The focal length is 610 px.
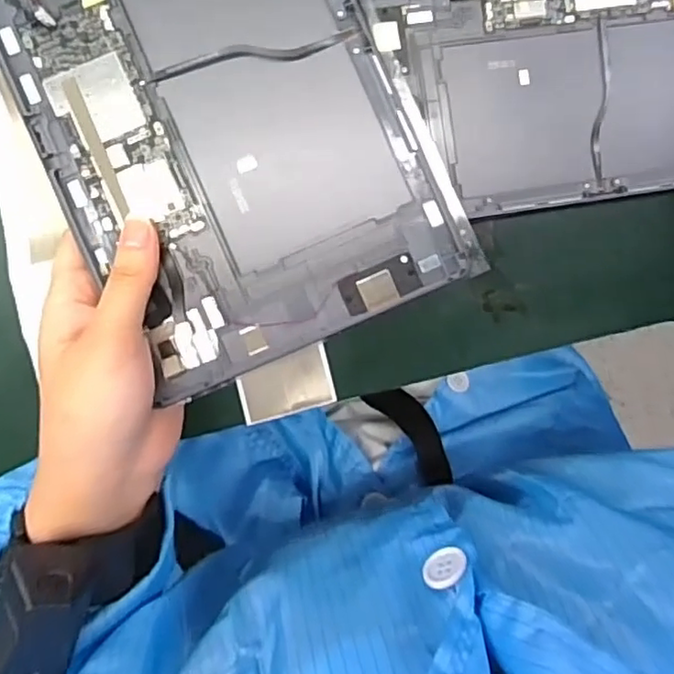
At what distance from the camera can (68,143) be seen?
0.934 ft

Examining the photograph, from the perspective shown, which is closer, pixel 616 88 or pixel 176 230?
pixel 176 230

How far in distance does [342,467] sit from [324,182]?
26.6 centimetres

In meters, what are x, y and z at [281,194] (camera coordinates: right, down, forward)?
(-0.027, -0.072, 0.287)

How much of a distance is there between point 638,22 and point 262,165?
9.77 inches

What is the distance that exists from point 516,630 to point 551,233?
236 millimetres

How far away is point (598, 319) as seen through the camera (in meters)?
0.40

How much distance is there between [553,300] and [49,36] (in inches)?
13.00

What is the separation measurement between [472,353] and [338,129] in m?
0.18

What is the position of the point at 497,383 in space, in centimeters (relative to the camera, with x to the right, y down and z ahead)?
(14.0, 3.2, 54.0)

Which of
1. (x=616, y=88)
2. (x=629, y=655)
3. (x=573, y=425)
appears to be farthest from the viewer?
(x=573, y=425)

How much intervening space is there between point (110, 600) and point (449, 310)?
0.23 meters

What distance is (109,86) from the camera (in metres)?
0.28

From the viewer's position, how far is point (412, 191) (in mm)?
281

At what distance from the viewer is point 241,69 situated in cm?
27.4

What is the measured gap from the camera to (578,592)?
0.926ft

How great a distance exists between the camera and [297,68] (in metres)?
0.27

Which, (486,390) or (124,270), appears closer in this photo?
(124,270)

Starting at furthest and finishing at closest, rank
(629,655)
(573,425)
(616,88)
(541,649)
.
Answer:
(573,425) → (616,88) → (629,655) → (541,649)

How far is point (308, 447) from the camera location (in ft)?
1.68

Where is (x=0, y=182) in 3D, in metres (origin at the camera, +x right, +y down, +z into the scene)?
(-0.200, -0.096, 0.360)

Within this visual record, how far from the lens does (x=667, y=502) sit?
305 mm

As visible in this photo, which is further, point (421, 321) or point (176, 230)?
point (421, 321)
